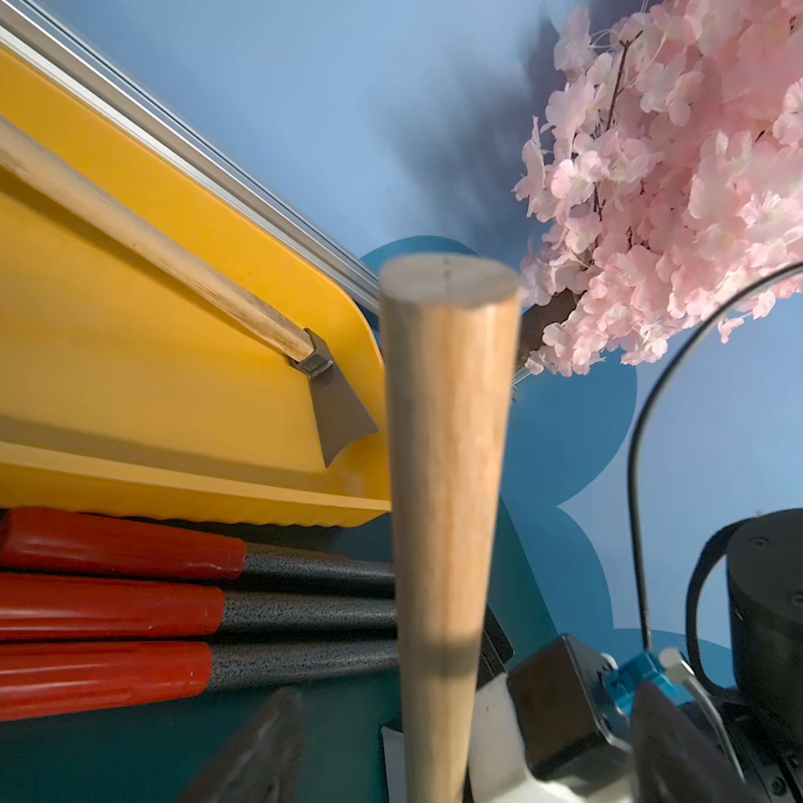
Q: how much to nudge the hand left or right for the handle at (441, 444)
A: left by 0.3 cm
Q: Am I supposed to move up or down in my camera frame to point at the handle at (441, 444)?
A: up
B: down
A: A: up
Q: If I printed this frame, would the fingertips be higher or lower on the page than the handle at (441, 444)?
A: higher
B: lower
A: B: lower
